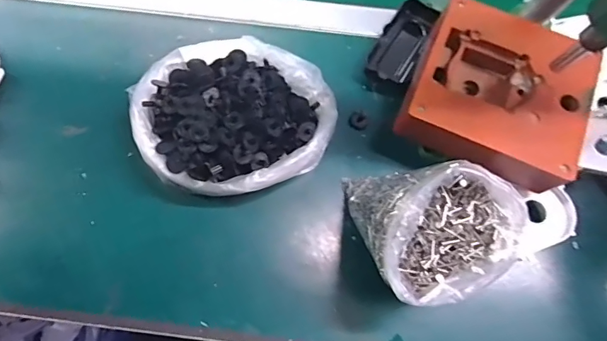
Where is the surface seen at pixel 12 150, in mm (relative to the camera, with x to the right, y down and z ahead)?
(-300, -21, 412)

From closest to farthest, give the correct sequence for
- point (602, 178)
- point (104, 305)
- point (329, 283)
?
point (104, 305), point (329, 283), point (602, 178)

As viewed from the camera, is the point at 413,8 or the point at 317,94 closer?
the point at 317,94

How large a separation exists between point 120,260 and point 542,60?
442mm

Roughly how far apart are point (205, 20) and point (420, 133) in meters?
0.27

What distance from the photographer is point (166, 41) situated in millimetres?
491

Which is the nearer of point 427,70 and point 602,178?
point 427,70

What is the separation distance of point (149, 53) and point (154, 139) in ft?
0.43

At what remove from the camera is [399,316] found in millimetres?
428

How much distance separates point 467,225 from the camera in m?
0.38

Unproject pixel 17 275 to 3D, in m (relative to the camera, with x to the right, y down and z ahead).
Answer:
(-0.268, 0.099, 0.376)

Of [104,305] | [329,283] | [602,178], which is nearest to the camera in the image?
[104,305]

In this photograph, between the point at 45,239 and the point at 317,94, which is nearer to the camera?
the point at 45,239

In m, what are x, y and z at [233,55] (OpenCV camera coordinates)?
(-0.073, -0.117, 0.446)

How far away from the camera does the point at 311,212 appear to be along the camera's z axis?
0.47 m

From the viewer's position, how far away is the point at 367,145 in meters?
0.48

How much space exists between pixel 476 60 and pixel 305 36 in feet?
0.59

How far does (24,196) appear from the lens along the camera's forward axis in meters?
0.40

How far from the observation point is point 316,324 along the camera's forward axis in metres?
0.43

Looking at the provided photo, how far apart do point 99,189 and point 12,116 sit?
12.8cm

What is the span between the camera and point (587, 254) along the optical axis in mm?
478

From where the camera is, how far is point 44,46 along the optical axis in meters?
0.45

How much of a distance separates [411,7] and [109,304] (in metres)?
0.46
